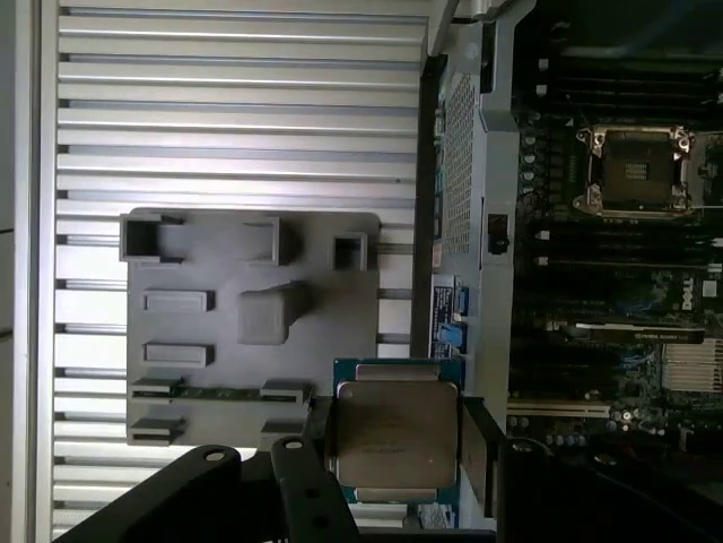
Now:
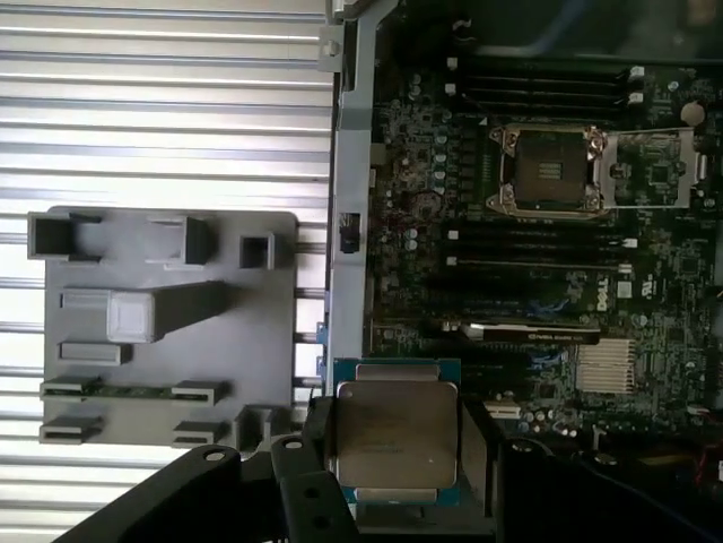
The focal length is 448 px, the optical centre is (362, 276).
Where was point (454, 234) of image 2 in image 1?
[546, 234]
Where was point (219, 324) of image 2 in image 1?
[302, 325]
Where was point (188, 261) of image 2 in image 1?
[279, 263]
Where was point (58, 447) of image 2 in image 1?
[144, 448]
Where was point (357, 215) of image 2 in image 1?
[505, 216]
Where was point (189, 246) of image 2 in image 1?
[281, 247]
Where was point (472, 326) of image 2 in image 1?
[578, 325]
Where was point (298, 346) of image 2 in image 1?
[380, 347]
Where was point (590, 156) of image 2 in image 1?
[676, 156]
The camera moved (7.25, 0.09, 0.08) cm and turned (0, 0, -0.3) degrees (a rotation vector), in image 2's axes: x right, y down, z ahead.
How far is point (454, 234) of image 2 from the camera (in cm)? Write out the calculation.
In image 1: (546, 234)
Lens distortion: small
Without the rotation = (546, 234) rotated by (0, 0, 0.3) degrees = (546, 235)
Shift in x = 546 - 454 = 92 px
Pixels from centre = 546 - 362 = 184 px
Depth = (focal length * move right - pixels from centre * move ahead) / shift = (448 * 7.25 - 184 * 0.08) / 92 = (3248 - 14.72) / 92 = 3233.28 / 92 = 35.1 cm
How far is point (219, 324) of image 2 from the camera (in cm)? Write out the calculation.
In image 1: (302, 325)
Lens distortion: small
Without the rotation = (302, 325) rotated by (0, 0, 0.3) degrees = (302, 325)
Shift in x = 302 - 219 = 83 px
Pixels from centre = 302 - 362 = -60 px
Depth = (focal length * move right - pixels from centre * move ahead) / shift = (448 * 7.25 - (-60) * 0.08) / 83 = (3248 - (-4.8)) / 83 = 3252.8 / 83 = 39.2 cm
